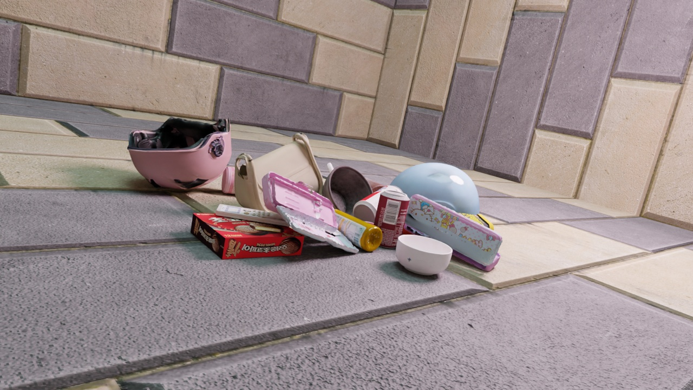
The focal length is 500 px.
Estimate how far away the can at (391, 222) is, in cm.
105.1
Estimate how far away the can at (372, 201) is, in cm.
116.1
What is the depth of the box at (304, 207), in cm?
93.0
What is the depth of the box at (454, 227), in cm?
106.1
